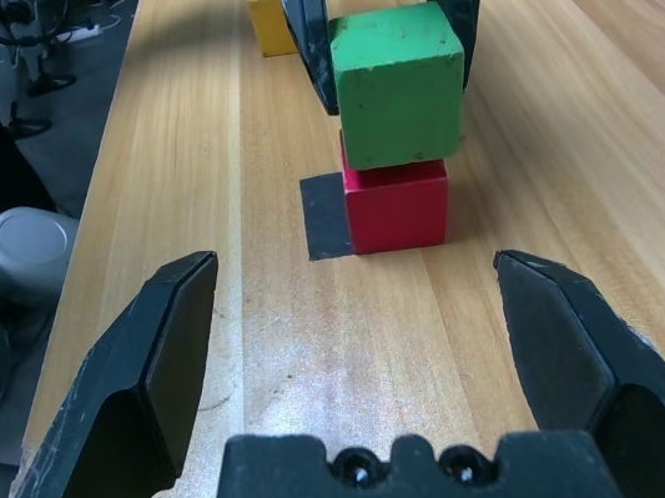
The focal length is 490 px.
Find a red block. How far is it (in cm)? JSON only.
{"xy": [396, 205], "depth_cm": 19.7}
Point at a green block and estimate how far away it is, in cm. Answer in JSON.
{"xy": [399, 56], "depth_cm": 15.6}
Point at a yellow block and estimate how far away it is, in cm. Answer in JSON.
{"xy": [271, 3], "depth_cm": 31.7}
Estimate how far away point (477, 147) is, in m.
0.244
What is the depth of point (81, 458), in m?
0.067
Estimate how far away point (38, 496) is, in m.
0.064
